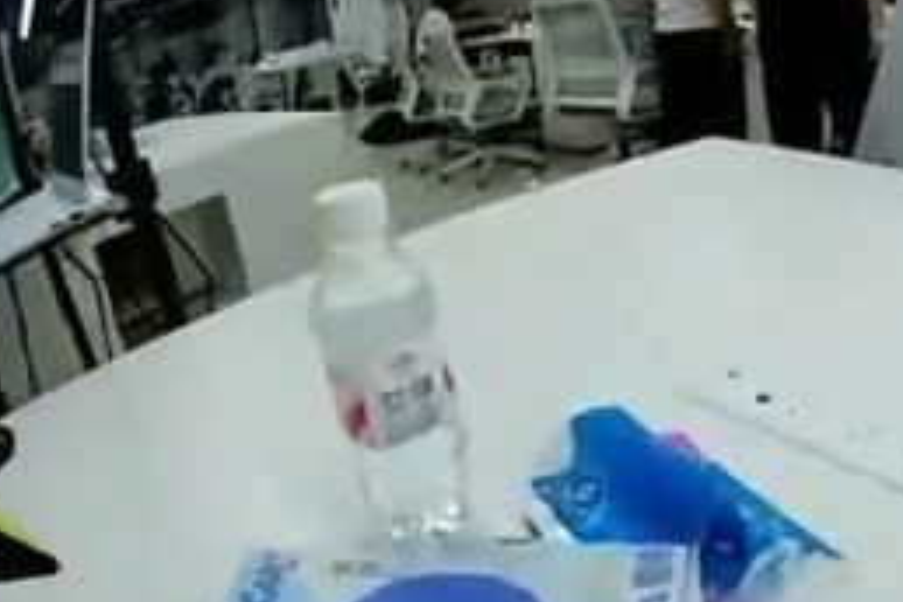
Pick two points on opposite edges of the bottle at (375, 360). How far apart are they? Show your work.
Actual size ≈ 5.4 cm
Endpoints: (326, 372), (438, 347)
Size in the image = √((438 − 326)² + (372 − 347)²) = 115 px
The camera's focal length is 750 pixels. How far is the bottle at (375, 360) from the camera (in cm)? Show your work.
Distance = focal length × actual size ÷ size in the image = 750 × 5.4 ÷ 115 = 35.2 cm
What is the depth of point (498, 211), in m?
0.880
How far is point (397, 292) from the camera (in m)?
0.321
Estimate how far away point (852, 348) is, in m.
0.518
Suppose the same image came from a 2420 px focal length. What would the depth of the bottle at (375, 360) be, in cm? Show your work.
Distance = focal length × actual size ÷ size in the image = 2420 × 5.4 ÷ 115 = 113.6 cm
